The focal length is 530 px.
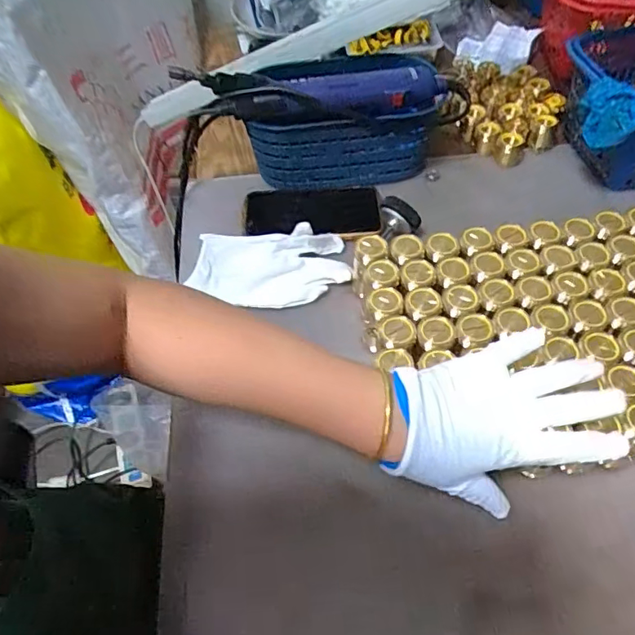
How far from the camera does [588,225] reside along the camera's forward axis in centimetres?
48.8

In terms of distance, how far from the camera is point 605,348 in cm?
41.5

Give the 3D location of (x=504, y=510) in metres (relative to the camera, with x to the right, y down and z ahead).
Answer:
(0.139, 0.144, 0.393)

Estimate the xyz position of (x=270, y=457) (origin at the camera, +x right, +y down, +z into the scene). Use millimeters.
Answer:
(-38, 114, 430)

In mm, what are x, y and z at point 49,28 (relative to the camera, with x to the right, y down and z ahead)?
(-353, -380, 696)

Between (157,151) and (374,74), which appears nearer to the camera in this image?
(374,74)

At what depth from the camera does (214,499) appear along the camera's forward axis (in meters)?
0.42

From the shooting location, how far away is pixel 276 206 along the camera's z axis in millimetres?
609

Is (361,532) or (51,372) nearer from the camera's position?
(51,372)

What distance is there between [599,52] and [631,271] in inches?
13.61

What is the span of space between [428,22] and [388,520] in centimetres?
66.2

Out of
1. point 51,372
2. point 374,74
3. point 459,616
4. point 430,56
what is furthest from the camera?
point 430,56

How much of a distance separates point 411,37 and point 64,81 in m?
0.48

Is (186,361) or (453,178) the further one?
(453,178)

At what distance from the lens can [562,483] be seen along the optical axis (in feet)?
1.35

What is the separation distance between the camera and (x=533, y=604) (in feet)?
1.21

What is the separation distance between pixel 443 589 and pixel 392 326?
0.20m

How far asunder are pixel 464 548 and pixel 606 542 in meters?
0.11

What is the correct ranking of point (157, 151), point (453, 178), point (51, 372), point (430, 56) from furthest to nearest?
point (157, 151) > point (430, 56) > point (453, 178) > point (51, 372)

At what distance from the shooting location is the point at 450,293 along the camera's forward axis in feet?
1.49

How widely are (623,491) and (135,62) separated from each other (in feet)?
2.78

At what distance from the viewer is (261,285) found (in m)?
0.54

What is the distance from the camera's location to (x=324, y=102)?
54.4cm
